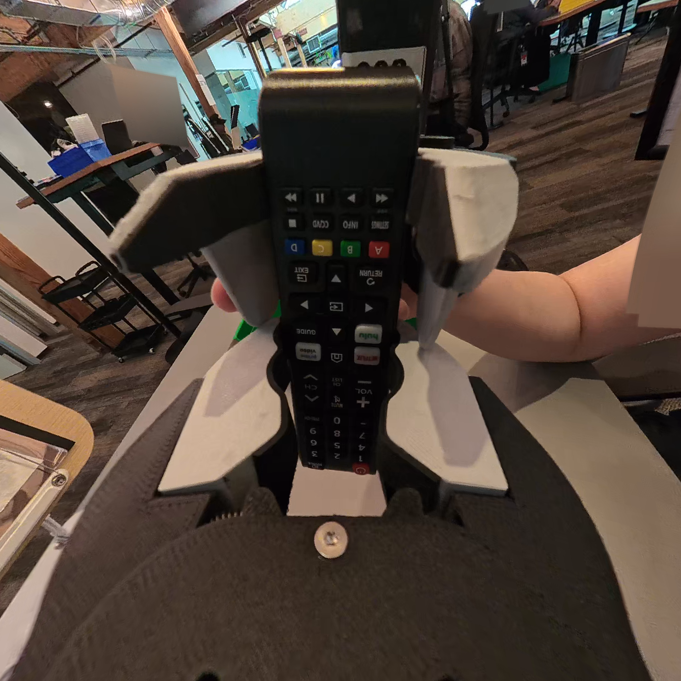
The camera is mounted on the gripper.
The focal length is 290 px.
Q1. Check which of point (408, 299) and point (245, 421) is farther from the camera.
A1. point (408, 299)

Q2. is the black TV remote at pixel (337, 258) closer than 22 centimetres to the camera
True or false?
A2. True.

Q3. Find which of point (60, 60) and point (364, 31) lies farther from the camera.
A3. point (60, 60)

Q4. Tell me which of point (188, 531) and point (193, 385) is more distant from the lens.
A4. point (193, 385)

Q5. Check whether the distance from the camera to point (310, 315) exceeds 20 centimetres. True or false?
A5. False.

